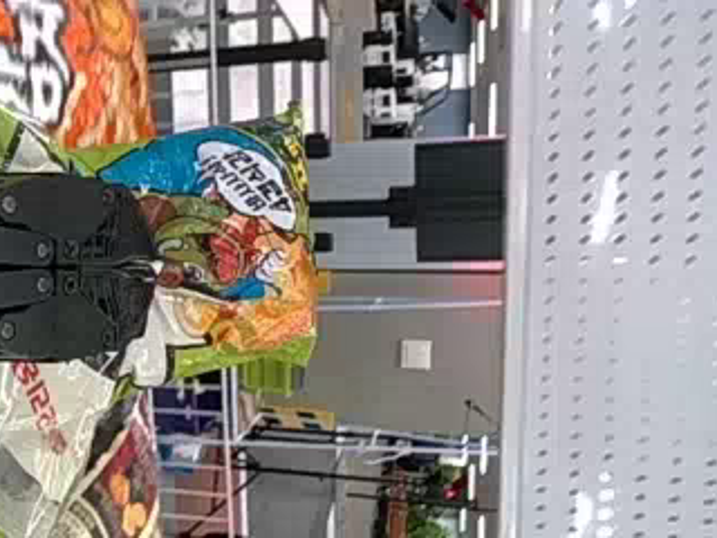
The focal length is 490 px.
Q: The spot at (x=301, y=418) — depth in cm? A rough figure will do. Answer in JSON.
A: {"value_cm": 219}
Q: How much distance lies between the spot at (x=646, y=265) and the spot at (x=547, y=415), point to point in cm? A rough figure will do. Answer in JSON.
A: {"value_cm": 14}
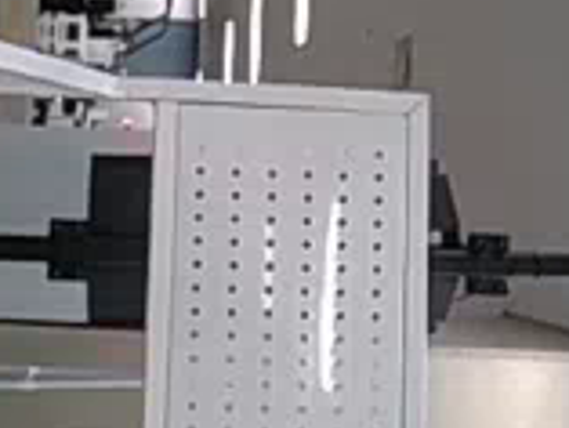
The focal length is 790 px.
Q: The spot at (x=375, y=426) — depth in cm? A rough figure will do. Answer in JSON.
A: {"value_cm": 58}
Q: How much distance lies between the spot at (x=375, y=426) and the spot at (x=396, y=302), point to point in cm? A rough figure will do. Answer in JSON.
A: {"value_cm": 9}
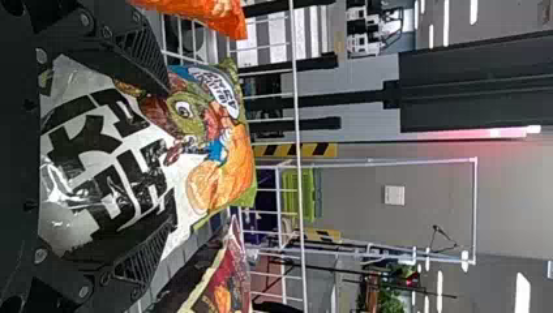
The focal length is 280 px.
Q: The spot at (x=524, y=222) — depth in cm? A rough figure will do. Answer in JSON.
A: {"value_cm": 164}
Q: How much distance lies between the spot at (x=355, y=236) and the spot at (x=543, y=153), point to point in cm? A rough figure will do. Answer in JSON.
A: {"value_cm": 119}
